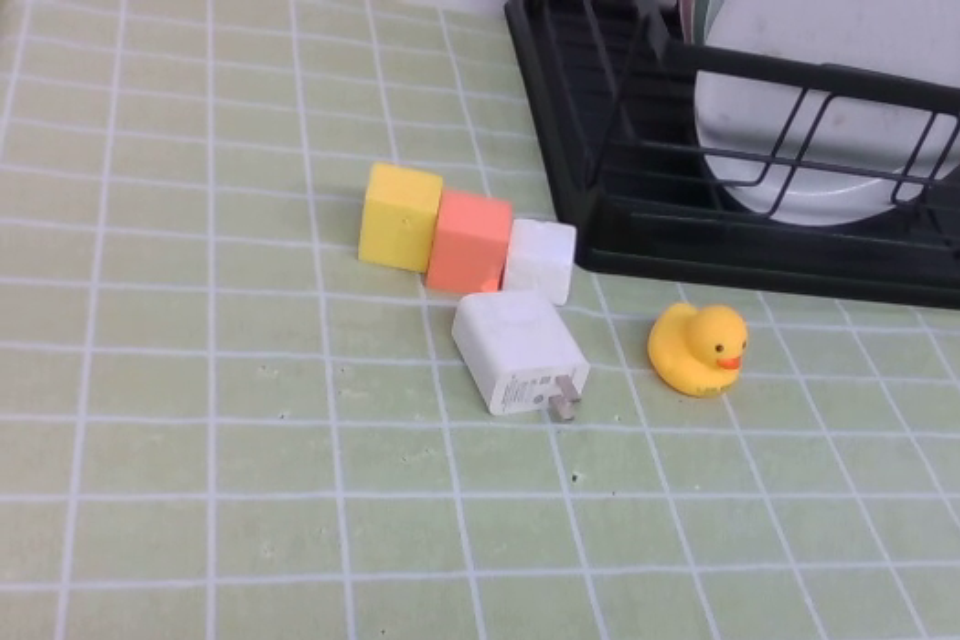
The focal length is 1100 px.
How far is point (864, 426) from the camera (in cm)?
55.7
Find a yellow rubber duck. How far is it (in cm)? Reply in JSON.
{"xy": [697, 346], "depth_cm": 52.3}
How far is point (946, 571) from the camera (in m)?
0.501
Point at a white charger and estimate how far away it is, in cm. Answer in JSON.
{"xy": [522, 355], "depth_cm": 48.5}
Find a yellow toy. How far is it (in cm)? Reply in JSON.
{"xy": [399, 211], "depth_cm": 52.4}
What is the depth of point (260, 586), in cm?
40.4
